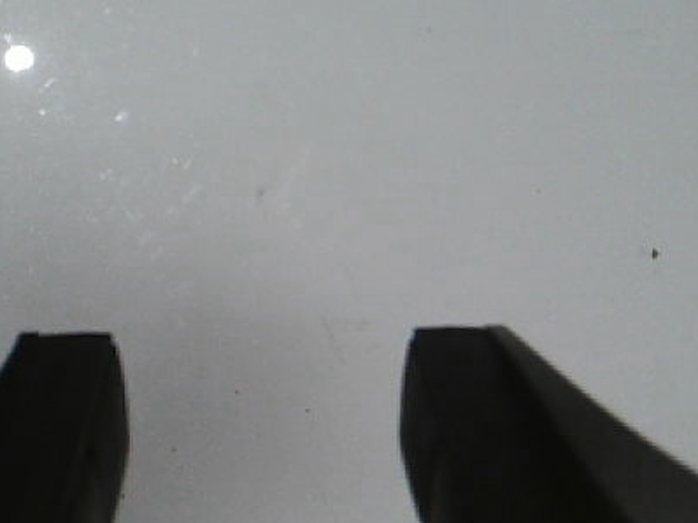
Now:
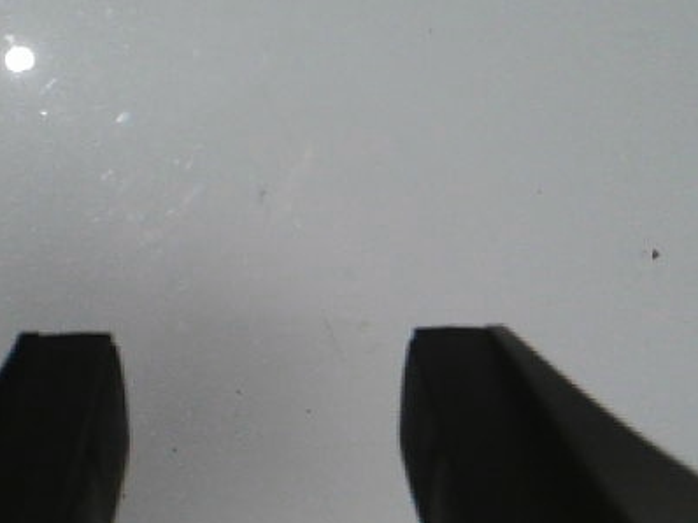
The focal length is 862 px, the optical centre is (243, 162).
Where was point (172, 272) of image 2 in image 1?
[171, 272]
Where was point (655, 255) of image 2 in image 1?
[654, 254]
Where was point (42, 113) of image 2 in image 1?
[41, 112]
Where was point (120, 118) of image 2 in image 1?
[118, 117]
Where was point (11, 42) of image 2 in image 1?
[9, 42]
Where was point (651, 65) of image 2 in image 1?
[651, 64]
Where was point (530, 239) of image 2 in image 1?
[530, 238]
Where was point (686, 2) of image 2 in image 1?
[686, 1]
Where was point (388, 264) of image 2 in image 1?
[387, 263]
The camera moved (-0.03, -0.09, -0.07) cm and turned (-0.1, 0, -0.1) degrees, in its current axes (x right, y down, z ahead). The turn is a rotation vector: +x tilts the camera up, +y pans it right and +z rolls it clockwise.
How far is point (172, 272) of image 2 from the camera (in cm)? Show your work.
In image 1: (171, 272)
Lens distortion: small
With the camera's turn undone = (171, 272) rotated by (0.1, 0, 0.1) degrees = (171, 270)
Disparity in y = 270 - 272 = -2 px, too small to triangulate
Estimated depth ≈ 32.0 cm
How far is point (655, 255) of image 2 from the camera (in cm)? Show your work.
In image 1: (654, 254)
Lens distortion: small
With the camera's turn undone = (654, 254) rotated by (0.1, 0, 0.1) degrees = (654, 253)
Disparity in y = 253 - 255 = -2 px, too small to triangulate
Estimated depth ≈ 33.1 cm
